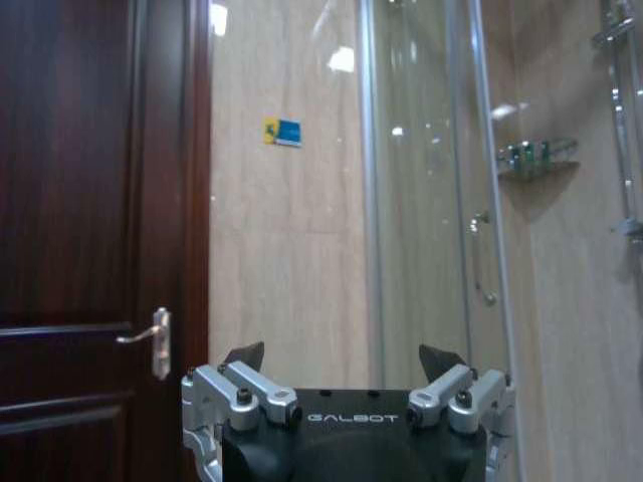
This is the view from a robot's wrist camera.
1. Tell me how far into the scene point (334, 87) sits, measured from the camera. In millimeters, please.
Roughly 1094 mm
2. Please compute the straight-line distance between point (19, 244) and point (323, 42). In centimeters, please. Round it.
Roughly 95 cm
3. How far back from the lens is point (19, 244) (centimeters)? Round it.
Roughly 80 cm
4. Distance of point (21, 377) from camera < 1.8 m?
Yes
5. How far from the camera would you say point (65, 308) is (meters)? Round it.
Roughly 0.82 m
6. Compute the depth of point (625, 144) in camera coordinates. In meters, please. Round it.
Roughly 1.10 m
